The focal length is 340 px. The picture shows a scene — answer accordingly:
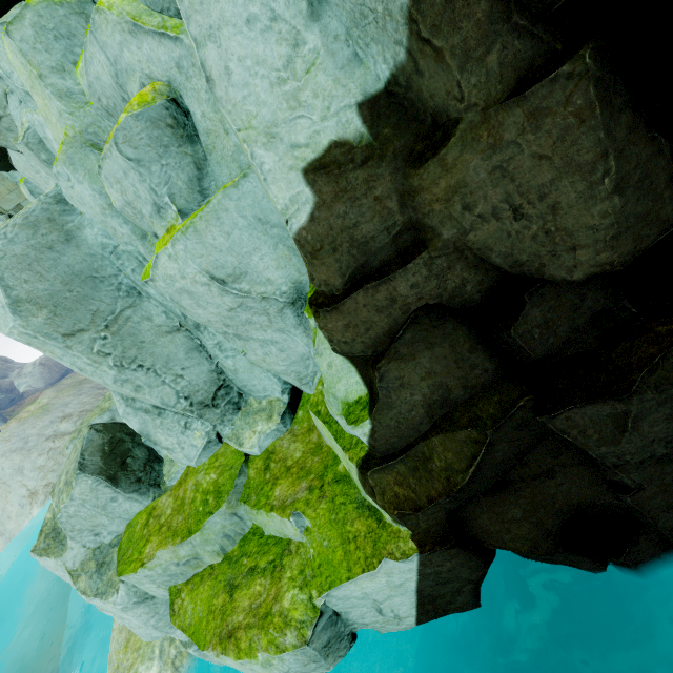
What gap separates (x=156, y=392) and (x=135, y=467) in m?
2.74

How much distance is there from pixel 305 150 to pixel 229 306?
7.65 feet

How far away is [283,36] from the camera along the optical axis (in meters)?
2.38

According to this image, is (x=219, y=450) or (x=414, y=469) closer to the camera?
(x=414, y=469)

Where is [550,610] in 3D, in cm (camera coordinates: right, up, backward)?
(318, -407, -500)

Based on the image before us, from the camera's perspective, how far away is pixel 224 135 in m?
3.88

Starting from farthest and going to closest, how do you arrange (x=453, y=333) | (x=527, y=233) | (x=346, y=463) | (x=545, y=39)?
(x=346, y=463), (x=453, y=333), (x=527, y=233), (x=545, y=39)

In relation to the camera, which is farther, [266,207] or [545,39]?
[266,207]

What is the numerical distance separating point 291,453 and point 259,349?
187cm

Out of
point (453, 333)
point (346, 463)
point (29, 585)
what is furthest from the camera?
point (29, 585)

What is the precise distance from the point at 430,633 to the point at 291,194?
722 centimetres

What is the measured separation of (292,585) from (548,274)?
15.8 feet

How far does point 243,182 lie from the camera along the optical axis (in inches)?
153

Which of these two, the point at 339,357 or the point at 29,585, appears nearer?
the point at 339,357

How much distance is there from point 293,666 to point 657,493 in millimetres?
4727

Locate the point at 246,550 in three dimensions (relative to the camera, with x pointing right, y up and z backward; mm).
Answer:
(-1495, -3557, -5594)

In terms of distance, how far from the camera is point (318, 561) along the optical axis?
4340 millimetres

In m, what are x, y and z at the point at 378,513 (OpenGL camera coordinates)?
(0.52, -2.23, -4.23)

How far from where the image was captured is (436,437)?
3477 mm

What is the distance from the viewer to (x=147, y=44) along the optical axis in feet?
11.9

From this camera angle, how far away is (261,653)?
4.28m

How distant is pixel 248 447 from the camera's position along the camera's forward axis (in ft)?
20.0

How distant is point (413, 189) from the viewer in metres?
2.68
